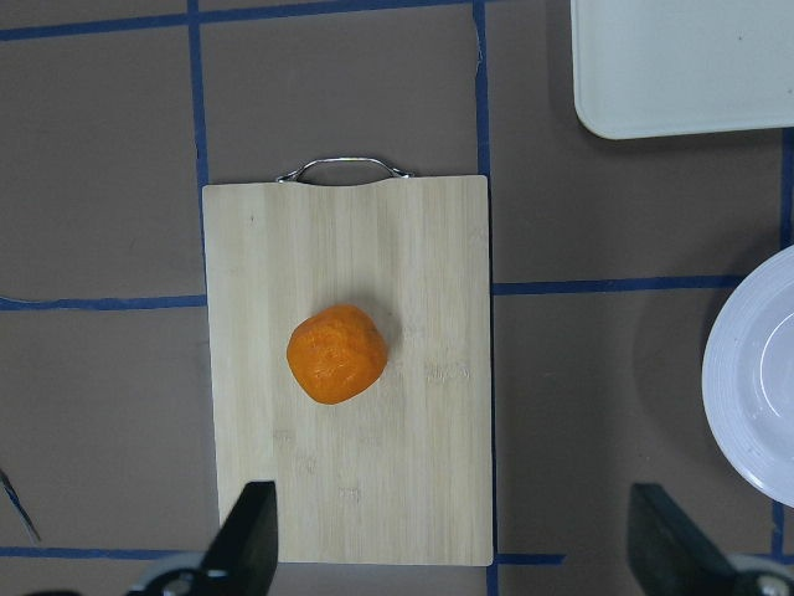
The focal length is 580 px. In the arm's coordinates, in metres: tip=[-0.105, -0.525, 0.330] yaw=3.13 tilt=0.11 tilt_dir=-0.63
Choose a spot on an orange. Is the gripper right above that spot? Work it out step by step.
Orange: pixel (335, 354)
Spot straight below the gripper: (452, 348)
Offset right in the image ≈ -0.085 m
Offset up in the image ≈ 0.005 m
Image right, in the arm's axes = (cos(yaw), sin(yaw)) = (cos(3.13), sin(3.13)) = (-1.000, 0.012)
Image up, in the arm's axes = (-sin(yaw), cos(yaw)) = (-0.012, -1.000)
Move = offset right × image right + offset up × image up = -0.085 × (-1.000, 0.012) + 0.005 × (-0.012, -1.000) = (0.085, -0.006) m
Goal = tip + move = (-0.105, -0.525) + (0.085, -0.006) = (-0.020, -0.531) m
Distance to move = √(0.085² + (-0.006)²) = 0.085 m
Lined up (within 0.02 m)? 0.085 ≥ 0.02, so no
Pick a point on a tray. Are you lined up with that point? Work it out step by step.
Tray: pixel (682, 75)
Spot straight below the gripper: (452, 348)
Offset right in the image ≈ 0.185 m
Offset up in the image ≈ 0.218 m
Image right, in the arm's axes = (cos(yaw), sin(yaw)) = (cos(3.13), sin(3.13)) = (-1.000, 0.012)
Image up, in the arm's axes = (-sin(yaw), cos(yaw)) = (-0.012, -1.000)
Move = offset right × image right + offset up × image up = 0.185 × (-1.000, 0.012) + 0.218 × (-0.012, -1.000) = (-0.188, -0.216) m
Goal = tip + move = (-0.105, -0.525) + (-0.188, -0.216) = (-0.293, -0.741) m
Distance to move = √((-0.188)² + (-0.216)²) = 0.286 m
Lined up (within 0.02 m)? 0.286 ≥ 0.02, so no
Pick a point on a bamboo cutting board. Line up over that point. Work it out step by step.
Bamboo cutting board: pixel (374, 497)
Spot straight below the gripper: (452, 348)
Offset right in the image ≈ -0.069 m
Offset up in the image ≈ -0.131 m
Image right, in the arm's axes = (cos(yaw), sin(yaw)) = (cos(3.13), sin(3.13)) = (-1.000, 0.012)
Image up, in the arm's axes = (-sin(yaw), cos(yaw)) = (-0.012, -1.000)
Move = offset right × image right + offset up × image up = -0.069 × (-1.000, 0.012) + (-0.131) × (-0.012, -1.000) = (0.071, 0.130) m
Goal = tip + move = (-0.105, -0.525) + (0.071, 0.130) = (-0.034, -0.395) m
Distance to move = √(0.071² + 0.130²) = 0.148 m
Lined up to begin with (within 0.02 m)? 0.148 ≥ 0.02, so no
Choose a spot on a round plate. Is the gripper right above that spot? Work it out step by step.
Round plate: pixel (757, 371)
Spot straight below the gripper: (452, 348)
Offset right in the image ≈ 0.244 m
Offset up in the image ≈ -0.019 m
Image right, in the arm's axes = (cos(yaw), sin(yaw)) = (cos(3.13), sin(3.13)) = (-1.000, 0.012)
Image up, in the arm's axes = (-sin(yaw), cos(yaw)) = (-0.012, -1.000)
Move = offset right × image right + offset up × image up = 0.244 × (-1.000, 0.012) + (-0.019) × (-0.012, -1.000) = (-0.244, 0.022) m
Goal = tip + move = (-0.105, -0.525) + (-0.244, 0.022) = (-0.349, -0.503) m
Distance to move = √((-0.244)² + 0.022²) = 0.245 m
Lined up (within 0.02 m)? 0.245 ≥ 0.02, so no
